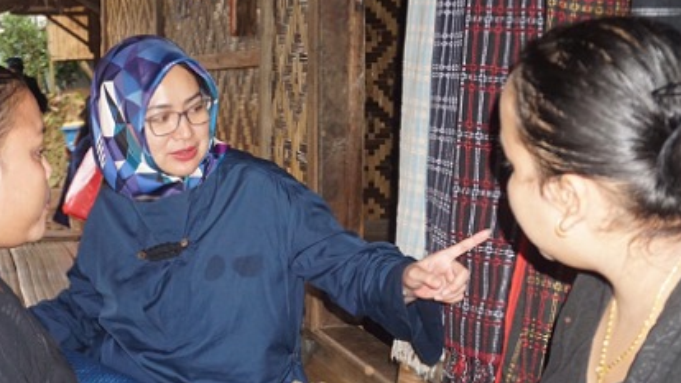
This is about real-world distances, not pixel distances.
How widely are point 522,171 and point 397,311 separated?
38.2 inches

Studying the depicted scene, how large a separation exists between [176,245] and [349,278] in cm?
47

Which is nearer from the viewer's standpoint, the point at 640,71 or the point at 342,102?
the point at 640,71

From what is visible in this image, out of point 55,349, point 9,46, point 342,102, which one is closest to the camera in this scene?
point 55,349

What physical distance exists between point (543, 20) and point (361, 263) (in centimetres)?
73

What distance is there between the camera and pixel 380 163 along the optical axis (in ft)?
22.4

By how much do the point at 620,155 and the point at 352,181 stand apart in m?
3.21

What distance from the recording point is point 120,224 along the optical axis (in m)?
2.72

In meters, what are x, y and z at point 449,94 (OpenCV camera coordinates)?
(0.31, -0.27, 2.93)

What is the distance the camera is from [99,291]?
274 cm

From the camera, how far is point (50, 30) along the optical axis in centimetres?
1396

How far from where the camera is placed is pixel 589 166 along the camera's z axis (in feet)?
4.33

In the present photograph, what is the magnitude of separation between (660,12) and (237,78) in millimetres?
4052

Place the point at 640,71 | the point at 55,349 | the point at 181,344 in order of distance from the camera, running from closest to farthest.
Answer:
the point at 640,71 → the point at 55,349 → the point at 181,344

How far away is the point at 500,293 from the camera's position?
8.78 feet

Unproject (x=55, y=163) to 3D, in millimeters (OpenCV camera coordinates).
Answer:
(-3576, -348, 13047)

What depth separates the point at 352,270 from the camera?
2.49m

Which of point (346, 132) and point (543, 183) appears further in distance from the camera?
point (346, 132)

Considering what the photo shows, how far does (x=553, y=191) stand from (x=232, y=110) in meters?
4.74

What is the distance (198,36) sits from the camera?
6792mm

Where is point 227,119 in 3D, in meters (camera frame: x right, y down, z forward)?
(-0.66, -0.42, 6.14)

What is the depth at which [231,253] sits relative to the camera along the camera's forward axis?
8.54 feet

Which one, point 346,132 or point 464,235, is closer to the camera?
point 464,235
